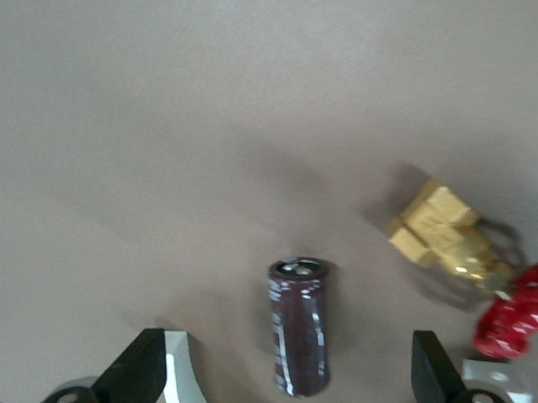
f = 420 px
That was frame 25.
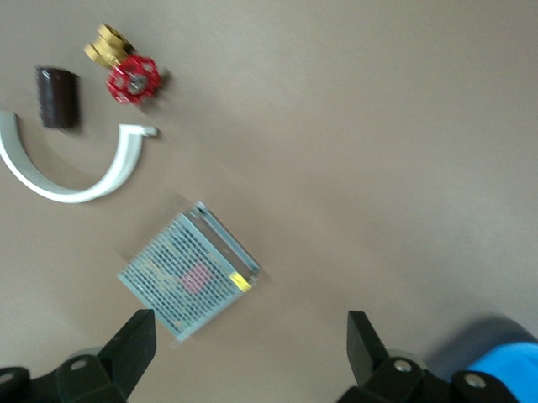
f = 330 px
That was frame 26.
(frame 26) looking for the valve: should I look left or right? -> Left
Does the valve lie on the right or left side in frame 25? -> Right
